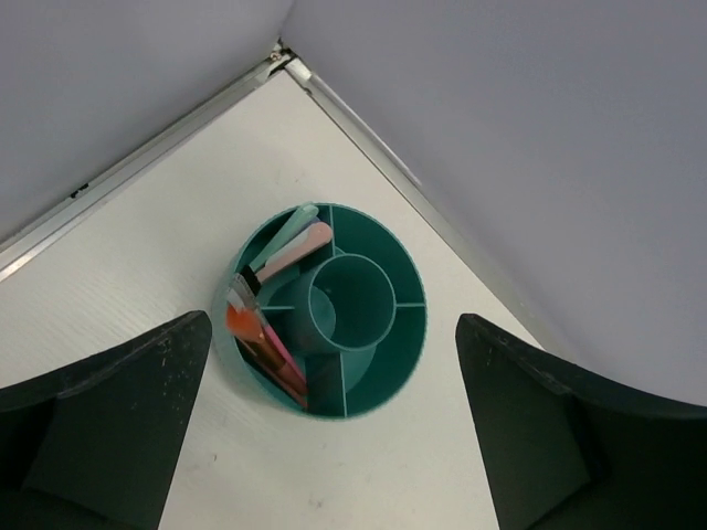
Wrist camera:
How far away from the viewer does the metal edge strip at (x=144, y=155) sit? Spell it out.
Three hundred sixty-four millimetres.

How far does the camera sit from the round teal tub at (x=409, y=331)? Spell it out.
Three hundred thirty-four millimetres.

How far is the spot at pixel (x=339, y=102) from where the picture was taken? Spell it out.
Four hundred seventy-six millimetres.

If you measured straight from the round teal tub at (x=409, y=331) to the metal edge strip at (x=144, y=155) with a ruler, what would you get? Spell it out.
Two hundred sixty-six millimetres.

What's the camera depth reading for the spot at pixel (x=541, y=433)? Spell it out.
Eighty-six millimetres.

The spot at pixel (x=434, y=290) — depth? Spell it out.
Four hundred fifty-seven millimetres.

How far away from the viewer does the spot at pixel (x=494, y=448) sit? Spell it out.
One hundred fourteen millimetres.

